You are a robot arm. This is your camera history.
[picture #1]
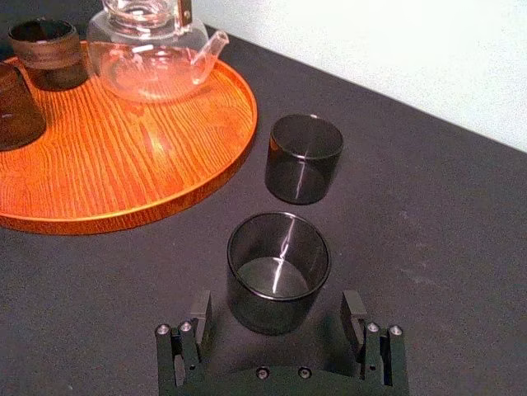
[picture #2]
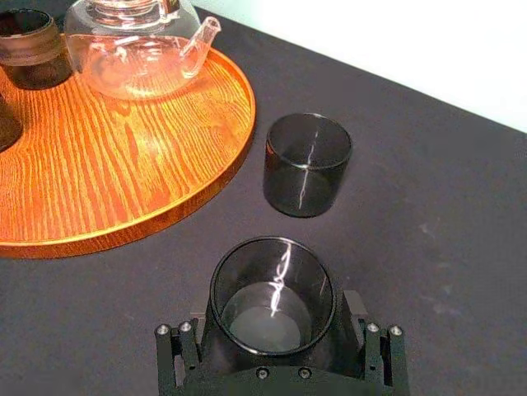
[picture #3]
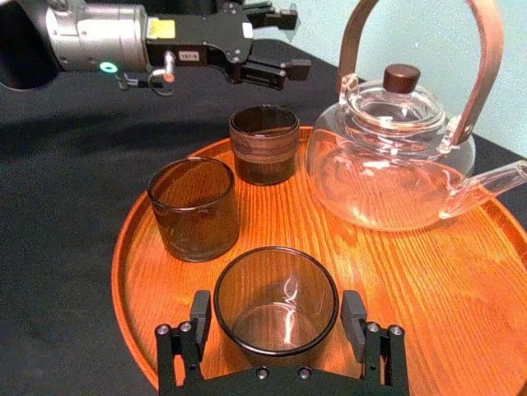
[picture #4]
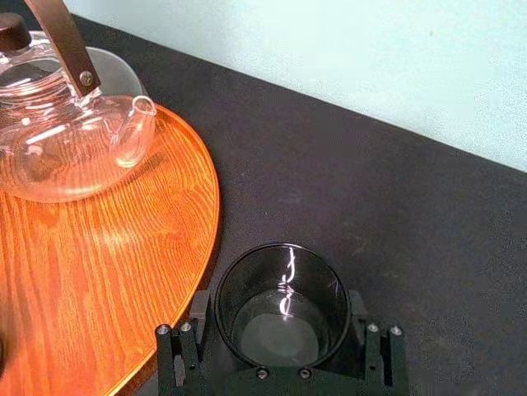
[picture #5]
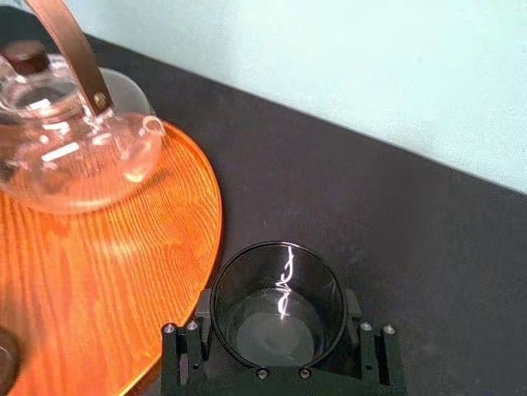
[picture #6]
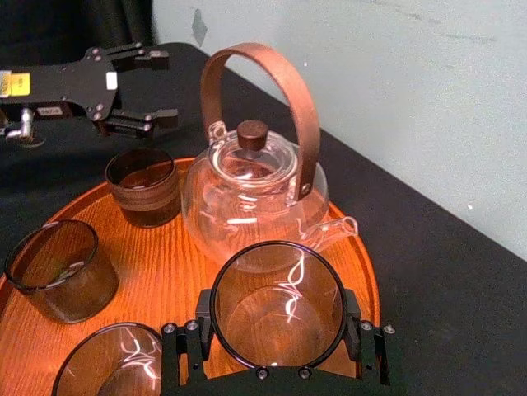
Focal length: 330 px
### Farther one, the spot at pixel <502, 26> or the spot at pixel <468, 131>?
the spot at pixel <468, 131>

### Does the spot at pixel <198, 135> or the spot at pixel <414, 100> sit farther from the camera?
the spot at pixel <198, 135>

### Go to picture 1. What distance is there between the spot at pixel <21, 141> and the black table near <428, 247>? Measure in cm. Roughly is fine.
about 40 cm

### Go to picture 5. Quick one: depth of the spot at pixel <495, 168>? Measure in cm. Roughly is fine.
about 30 cm

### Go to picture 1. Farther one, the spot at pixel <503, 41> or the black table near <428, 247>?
the spot at pixel <503, 41>

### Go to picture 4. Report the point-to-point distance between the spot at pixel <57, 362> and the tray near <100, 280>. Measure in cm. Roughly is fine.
about 5 cm

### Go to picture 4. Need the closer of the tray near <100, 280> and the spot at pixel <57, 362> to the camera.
the spot at pixel <57, 362>

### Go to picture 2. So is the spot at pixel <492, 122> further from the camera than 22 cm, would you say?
yes

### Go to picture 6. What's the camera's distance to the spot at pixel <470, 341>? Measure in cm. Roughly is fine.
about 27 cm

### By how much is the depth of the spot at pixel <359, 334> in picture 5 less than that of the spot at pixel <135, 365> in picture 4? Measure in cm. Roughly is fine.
4 cm

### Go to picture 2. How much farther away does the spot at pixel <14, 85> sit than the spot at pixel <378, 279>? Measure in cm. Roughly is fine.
about 12 cm

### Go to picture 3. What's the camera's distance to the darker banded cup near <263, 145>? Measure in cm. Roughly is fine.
about 30 cm

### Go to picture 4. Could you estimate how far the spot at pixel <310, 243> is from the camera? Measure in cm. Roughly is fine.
about 24 cm

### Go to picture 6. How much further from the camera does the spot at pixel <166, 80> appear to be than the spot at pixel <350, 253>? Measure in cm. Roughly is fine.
about 30 cm

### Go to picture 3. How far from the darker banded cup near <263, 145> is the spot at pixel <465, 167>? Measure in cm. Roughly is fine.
about 17 cm

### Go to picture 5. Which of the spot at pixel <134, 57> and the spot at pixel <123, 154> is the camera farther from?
the spot at pixel <134, 57>

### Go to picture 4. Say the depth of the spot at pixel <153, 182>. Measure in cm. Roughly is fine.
about 28 cm

